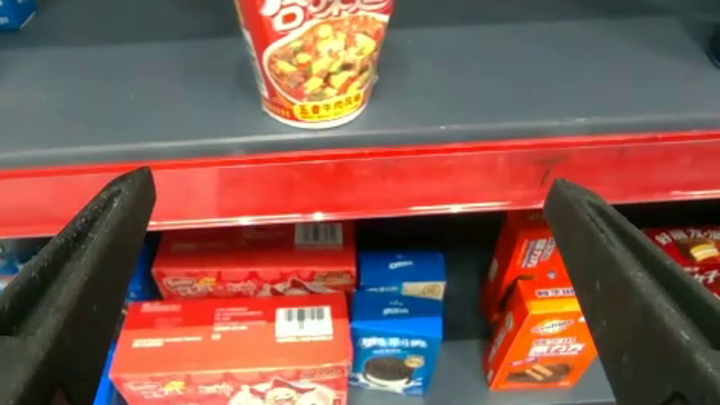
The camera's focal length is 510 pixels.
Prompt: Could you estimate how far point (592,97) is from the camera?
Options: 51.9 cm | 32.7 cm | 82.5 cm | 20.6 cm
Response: 32.7 cm

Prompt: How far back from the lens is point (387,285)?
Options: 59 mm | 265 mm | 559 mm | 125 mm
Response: 559 mm

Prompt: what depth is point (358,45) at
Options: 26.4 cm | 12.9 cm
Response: 26.4 cm

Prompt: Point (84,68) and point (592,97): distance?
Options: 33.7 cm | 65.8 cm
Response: 33.7 cm

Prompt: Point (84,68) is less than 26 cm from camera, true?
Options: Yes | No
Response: No

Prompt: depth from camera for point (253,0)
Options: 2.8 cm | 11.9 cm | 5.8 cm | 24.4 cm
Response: 24.4 cm

